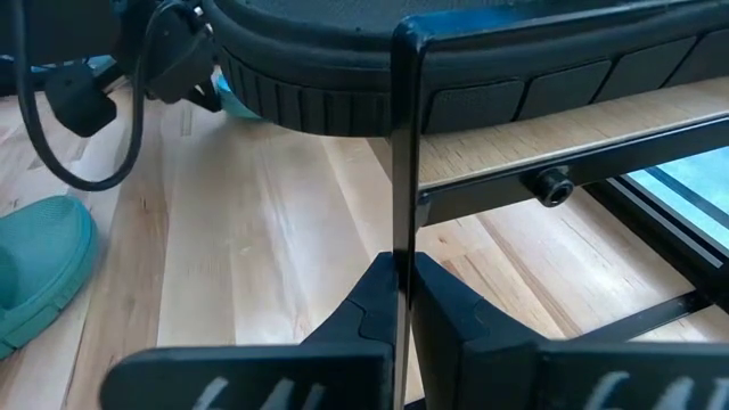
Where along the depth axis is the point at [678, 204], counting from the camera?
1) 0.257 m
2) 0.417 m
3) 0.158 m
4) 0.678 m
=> 1
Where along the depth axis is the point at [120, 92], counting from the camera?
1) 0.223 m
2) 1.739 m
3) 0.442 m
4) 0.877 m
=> 3
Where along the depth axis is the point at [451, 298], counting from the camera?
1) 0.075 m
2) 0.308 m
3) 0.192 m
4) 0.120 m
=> 1
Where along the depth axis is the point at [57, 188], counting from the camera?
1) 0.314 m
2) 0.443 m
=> 1
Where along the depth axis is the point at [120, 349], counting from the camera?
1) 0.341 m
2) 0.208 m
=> 2
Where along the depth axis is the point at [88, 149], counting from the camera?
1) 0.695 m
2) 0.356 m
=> 2
